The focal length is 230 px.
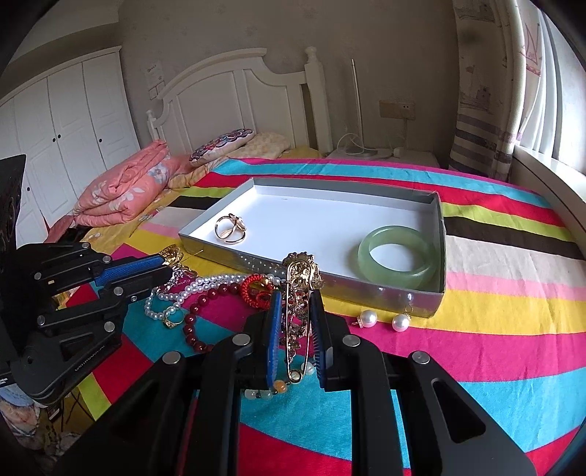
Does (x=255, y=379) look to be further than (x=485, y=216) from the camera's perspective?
No

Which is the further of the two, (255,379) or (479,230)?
(479,230)

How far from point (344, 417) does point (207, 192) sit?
46.3cm

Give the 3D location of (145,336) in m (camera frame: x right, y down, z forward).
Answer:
(-0.151, 0.096, 0.177)

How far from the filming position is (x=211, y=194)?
432 millimetres

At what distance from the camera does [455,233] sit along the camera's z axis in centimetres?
22.4

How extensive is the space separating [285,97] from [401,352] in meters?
1.222

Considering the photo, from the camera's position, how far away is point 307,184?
1.089ft

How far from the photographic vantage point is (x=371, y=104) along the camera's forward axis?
904mm

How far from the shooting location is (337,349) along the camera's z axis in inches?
2.87

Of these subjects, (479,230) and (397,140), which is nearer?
(479,230)

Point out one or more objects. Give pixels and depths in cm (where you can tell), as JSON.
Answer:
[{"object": "grey tray", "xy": [427, 298], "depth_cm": 13.9}, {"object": "green jade bangle", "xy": [397, 256]}, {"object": "gold ring", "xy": [229, 228]}, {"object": "gold brooch pin", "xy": [301, 293], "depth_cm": 11.7}, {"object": "white headboard", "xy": [234, 95], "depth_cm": 110.2}, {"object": "folded pink quilt", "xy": [121, 190], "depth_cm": 83.2}]

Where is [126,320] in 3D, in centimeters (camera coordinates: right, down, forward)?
(-19.5, 9.1, 19.5)

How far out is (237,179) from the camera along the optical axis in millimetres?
477

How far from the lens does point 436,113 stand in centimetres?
78.2

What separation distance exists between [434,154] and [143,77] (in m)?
2.318

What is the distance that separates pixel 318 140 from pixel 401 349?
113.3cm

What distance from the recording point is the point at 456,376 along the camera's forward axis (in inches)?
4.21
